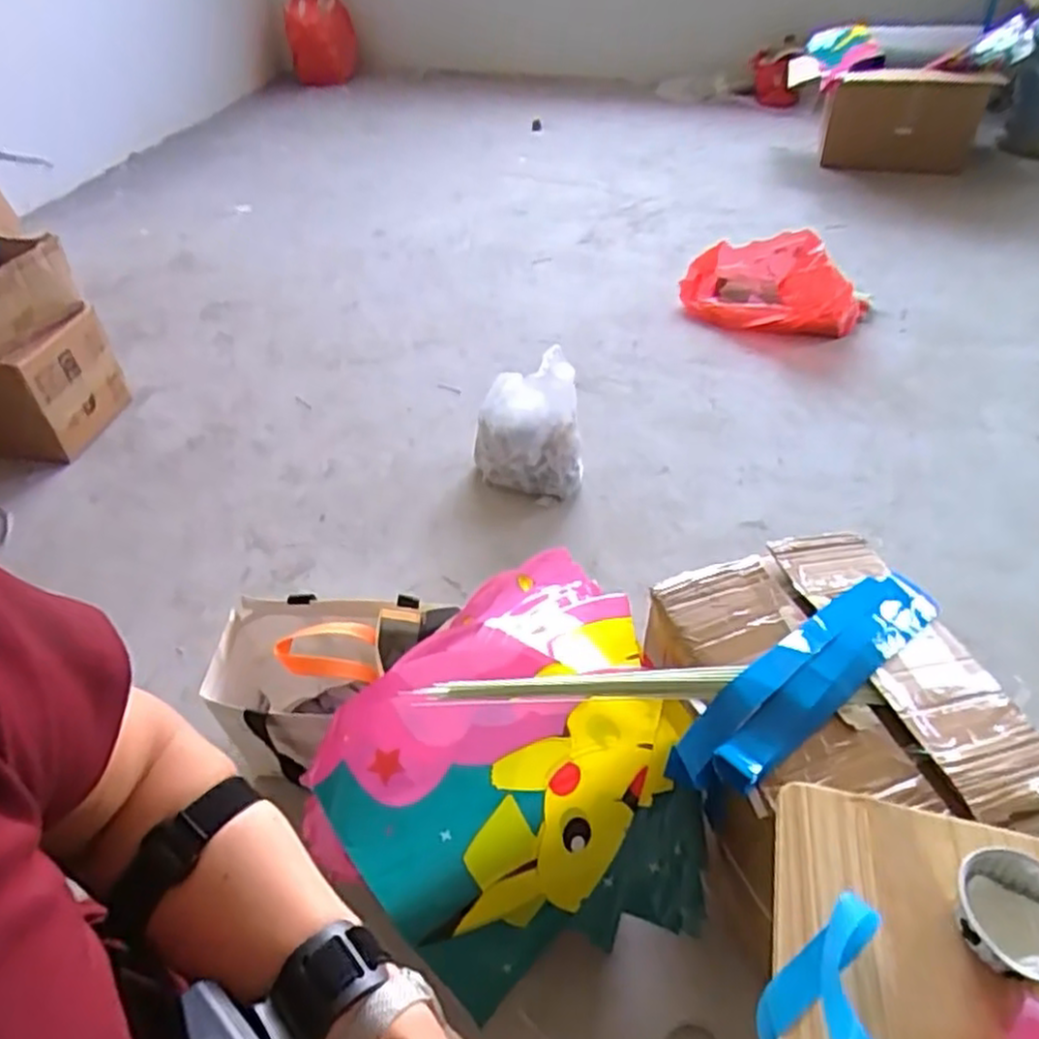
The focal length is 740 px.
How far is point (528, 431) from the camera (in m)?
1.521
